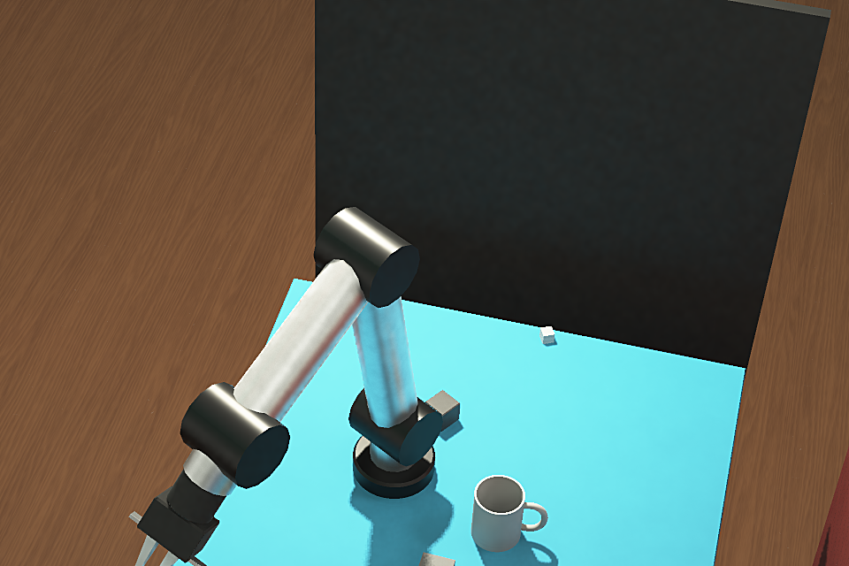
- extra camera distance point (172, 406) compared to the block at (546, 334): 1.03 m
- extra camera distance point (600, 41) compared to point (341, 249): 0.43 m
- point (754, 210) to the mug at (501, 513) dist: 0.70 m
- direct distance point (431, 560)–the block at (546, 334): 0.52 m
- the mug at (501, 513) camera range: 2.67 m
